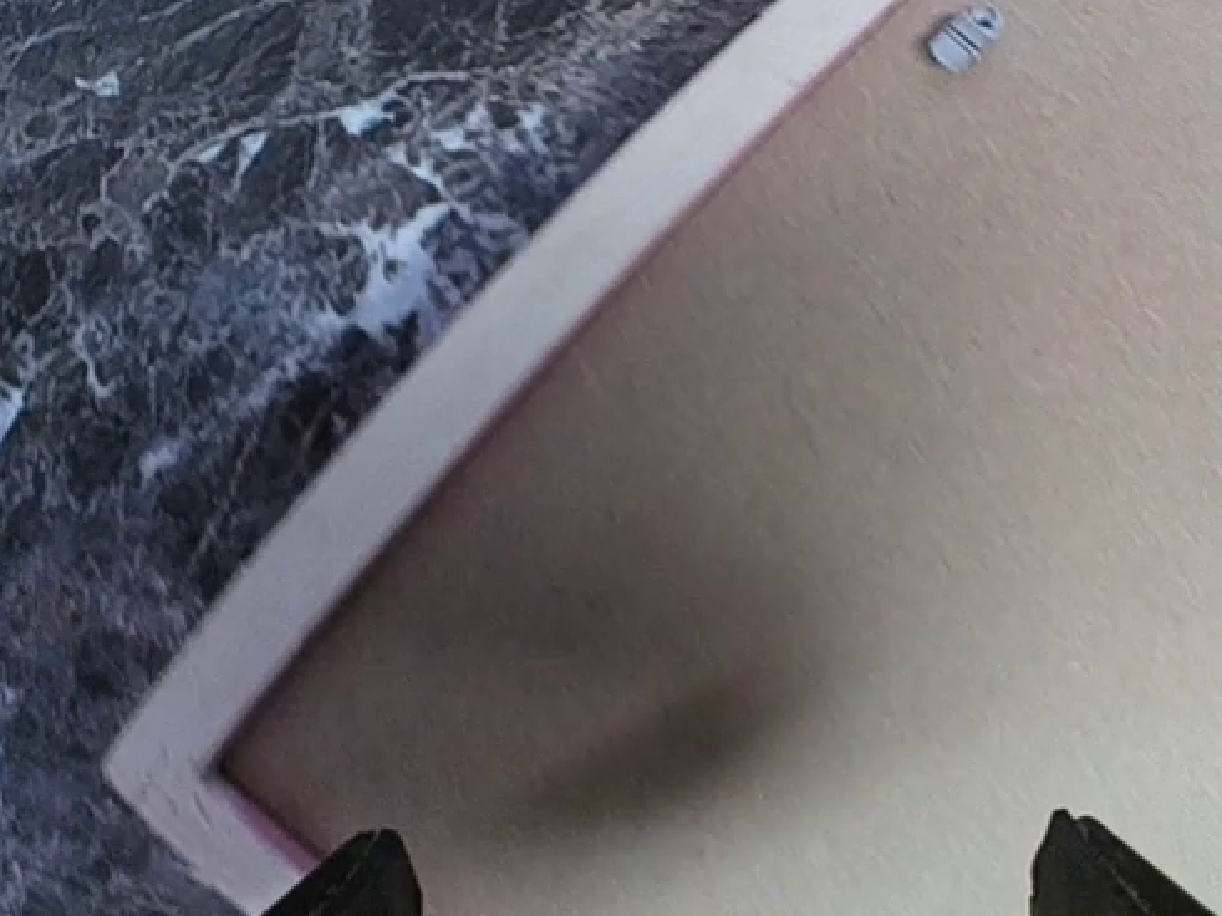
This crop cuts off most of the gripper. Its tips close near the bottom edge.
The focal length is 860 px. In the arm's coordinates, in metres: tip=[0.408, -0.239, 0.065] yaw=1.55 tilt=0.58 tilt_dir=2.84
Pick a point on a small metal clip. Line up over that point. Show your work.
Small metal clip: pixel (969, 28)
Where the gripper would land: (678, 782)
Offset right in the picture: about 0.061 m
Offset up in the picture: about 0.143 m
Picture right, in the arm's axes = (cos(yaw), sin(yaw)) = (cos(1.55), sin(1.55)) = (0.021, 1.000)
Picture up, in the arm's axes = (-sin(yaw), cos(yaw)) = (-1.000, 0.021)
Move = offset right * picture right + offset up * picture up = 0.061 * (0.021, 1.000) + 0.143 * (-1.000, 0.021) = (-0.142, 0.064) m
New position = tip + move = (0.408, -0.239) + (-0.142, 0.064) = (0.266, -0.175) m
Distance to move = sqrt((-0.142)^2 + 0.064^2) = 0.156 m
Lined up already (within 0.02 m)? 0.156 >= 0.02, so no
